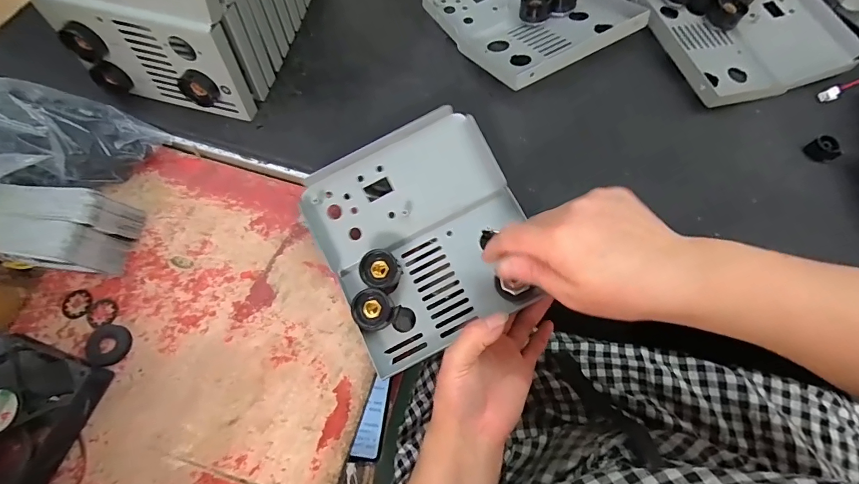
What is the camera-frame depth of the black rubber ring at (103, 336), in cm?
32.1
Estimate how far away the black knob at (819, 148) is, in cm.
36.5
